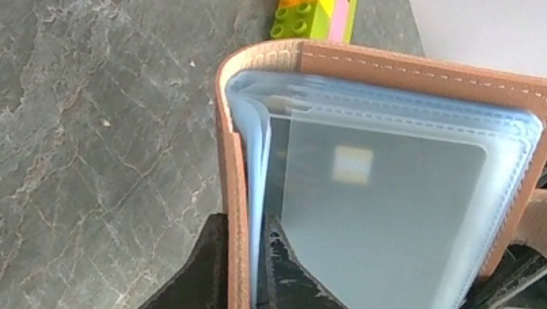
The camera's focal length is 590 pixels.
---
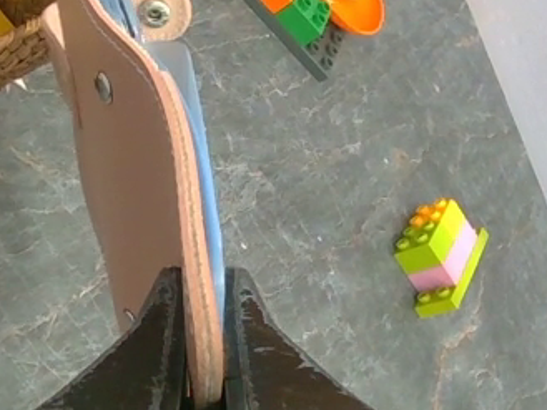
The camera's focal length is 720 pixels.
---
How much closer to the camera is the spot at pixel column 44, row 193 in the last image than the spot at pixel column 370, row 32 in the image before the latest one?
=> 198 mm
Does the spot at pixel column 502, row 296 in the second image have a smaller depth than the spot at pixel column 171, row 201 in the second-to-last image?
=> No
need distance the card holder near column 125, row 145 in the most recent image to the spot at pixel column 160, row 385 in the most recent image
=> Around 60 mm
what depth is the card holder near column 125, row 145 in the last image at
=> Around 134 mm
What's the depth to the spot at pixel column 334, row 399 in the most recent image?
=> Around 82 mm
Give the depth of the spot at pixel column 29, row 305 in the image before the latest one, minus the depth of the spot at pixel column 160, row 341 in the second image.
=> 114 mm
